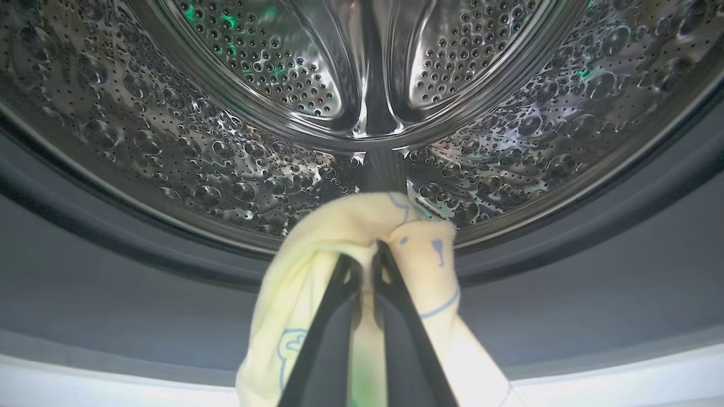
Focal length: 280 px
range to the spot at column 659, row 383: 148 millimetres
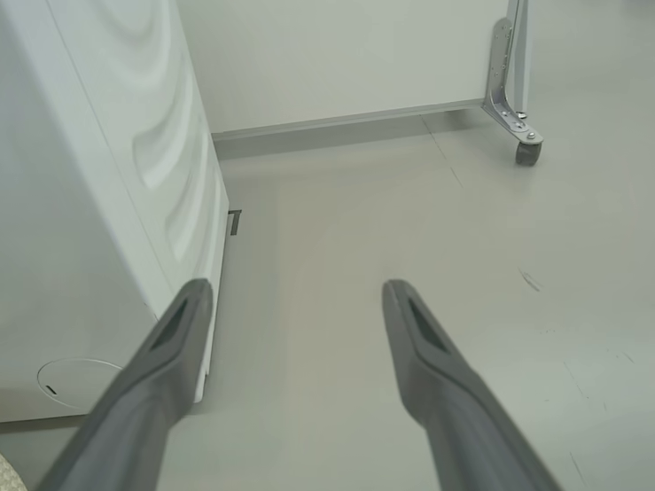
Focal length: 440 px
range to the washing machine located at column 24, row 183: 256 millimetres
